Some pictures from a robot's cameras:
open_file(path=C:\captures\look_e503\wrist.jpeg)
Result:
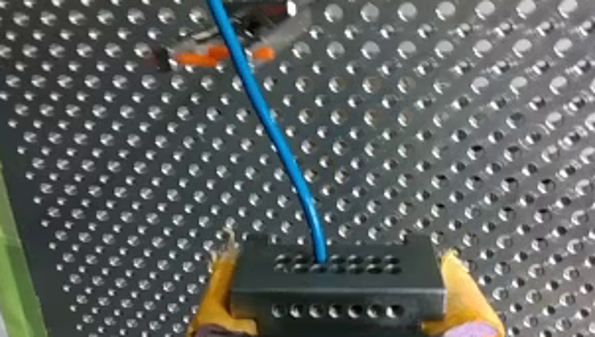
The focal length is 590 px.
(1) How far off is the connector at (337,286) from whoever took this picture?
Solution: 11.1 centimetres
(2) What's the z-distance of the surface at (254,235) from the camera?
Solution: 40.9 centimetres
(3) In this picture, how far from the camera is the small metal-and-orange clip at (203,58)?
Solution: 18.7 centimetres
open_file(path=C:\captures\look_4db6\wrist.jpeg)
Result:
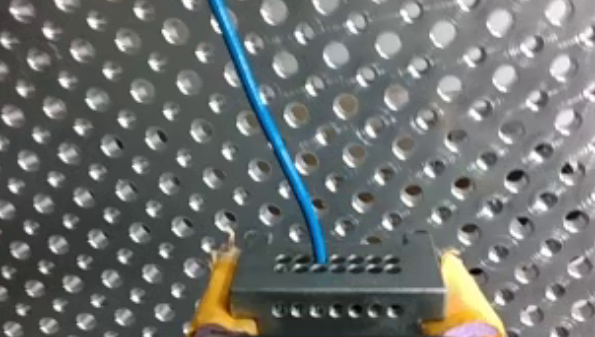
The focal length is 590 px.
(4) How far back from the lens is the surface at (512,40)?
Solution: 21.3 centimetres
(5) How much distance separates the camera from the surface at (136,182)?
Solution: 25.8 centimetres
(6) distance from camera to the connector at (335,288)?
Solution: 11.1 centimetres
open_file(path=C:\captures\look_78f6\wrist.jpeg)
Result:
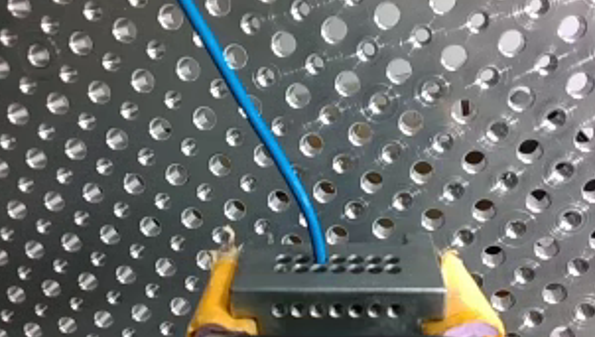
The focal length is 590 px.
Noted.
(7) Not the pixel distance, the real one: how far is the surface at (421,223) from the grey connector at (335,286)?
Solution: 13.0 centimetres
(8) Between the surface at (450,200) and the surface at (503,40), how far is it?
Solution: 6.3 centimetres
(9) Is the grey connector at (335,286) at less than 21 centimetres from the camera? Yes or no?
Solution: Yes
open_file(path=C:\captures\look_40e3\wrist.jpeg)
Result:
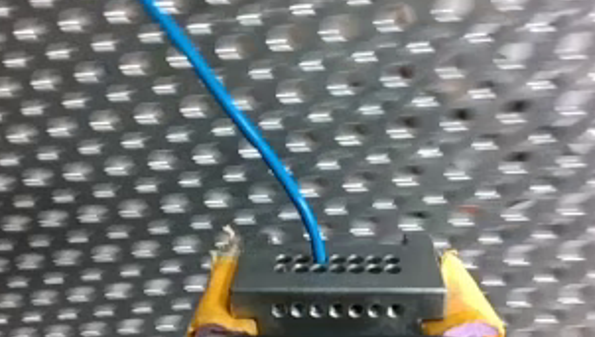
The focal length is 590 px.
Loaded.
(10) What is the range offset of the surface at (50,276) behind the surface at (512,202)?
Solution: 6.3 centimetres
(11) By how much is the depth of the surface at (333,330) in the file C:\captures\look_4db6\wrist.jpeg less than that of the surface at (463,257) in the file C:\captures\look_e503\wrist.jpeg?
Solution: 25.8 centimetres
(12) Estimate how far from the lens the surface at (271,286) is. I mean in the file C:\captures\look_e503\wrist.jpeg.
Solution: 11.3 centimetres
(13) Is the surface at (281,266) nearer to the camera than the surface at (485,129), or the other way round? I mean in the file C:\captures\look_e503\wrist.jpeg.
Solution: The surface at (281,266)
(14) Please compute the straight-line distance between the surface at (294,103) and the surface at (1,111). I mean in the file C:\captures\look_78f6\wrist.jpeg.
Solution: 12.8 centimetres
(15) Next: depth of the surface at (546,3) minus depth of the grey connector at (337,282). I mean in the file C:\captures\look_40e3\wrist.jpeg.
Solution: 8.6 centimetres
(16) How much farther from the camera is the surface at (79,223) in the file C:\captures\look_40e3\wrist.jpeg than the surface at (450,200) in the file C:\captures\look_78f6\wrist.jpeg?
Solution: 4.1 centimetres
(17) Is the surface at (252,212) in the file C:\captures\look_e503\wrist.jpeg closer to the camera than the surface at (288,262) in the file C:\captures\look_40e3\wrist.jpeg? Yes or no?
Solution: No
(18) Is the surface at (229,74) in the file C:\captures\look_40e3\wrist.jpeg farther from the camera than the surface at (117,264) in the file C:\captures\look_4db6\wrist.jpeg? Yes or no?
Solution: No
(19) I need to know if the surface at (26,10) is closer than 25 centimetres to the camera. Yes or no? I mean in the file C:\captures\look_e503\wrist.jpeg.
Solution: No
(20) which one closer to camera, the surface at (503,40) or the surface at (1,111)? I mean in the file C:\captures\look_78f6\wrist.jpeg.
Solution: The surface at (503,40)
